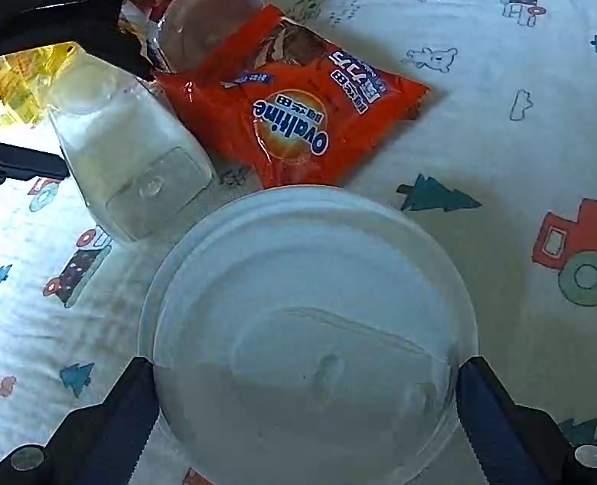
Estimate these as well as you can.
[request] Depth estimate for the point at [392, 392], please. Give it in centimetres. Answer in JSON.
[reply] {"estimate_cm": 10.8}
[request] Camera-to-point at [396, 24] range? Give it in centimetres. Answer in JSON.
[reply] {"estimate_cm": 24.7}
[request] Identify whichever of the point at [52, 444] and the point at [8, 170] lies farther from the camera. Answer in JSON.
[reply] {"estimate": "point at [8, 170]"}
